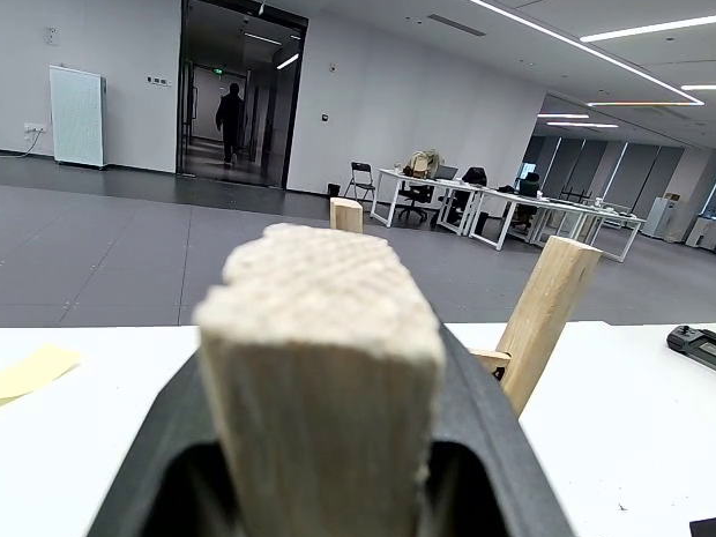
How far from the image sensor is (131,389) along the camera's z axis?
34.0 centimetres

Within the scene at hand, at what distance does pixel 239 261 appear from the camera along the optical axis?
0.227 feet

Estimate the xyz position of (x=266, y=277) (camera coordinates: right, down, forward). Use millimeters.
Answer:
(-18, 2, 66)

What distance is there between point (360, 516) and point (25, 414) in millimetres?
376

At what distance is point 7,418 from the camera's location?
280 mm

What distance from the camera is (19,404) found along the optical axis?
29.5 centimetres

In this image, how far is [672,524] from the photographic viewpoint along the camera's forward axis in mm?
323

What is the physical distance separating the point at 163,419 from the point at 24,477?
0.980 feet

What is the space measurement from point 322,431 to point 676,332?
37.28 inches

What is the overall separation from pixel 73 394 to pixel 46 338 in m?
0.107

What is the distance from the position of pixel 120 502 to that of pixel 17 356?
43.1cm

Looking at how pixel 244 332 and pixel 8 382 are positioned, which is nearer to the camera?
pixel 244 332

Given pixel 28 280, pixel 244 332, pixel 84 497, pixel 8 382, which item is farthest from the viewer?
pixel 28 280

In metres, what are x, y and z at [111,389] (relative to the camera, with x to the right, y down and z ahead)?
(-0.242, 0.119, 0.335)

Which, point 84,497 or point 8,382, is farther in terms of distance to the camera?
point 8,382

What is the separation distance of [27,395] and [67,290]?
1860 millimetres

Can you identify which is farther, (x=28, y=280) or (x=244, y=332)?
(x=28, y=280)

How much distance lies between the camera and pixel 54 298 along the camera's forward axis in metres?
1.662

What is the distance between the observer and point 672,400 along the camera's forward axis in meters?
0.530

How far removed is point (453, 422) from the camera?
0.214 ft

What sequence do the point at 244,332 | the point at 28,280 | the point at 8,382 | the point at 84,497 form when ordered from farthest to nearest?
the point at 28,280
the point at 8,382
the point at 84,497
the point at 244,332

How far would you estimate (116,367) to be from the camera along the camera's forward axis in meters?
0.363

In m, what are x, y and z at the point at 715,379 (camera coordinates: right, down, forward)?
(0.638, 0.198, 0.635)
